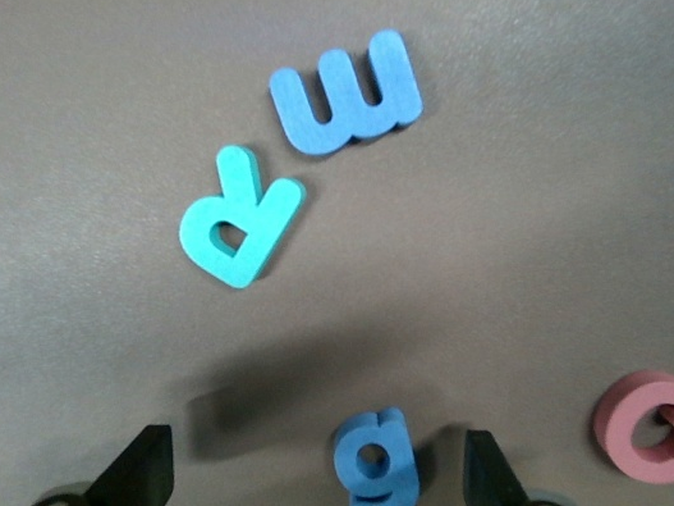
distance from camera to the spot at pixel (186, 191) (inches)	6
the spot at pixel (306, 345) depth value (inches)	6
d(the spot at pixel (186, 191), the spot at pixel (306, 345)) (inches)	2
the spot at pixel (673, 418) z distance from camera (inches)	6
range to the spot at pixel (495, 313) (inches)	6
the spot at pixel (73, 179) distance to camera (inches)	6
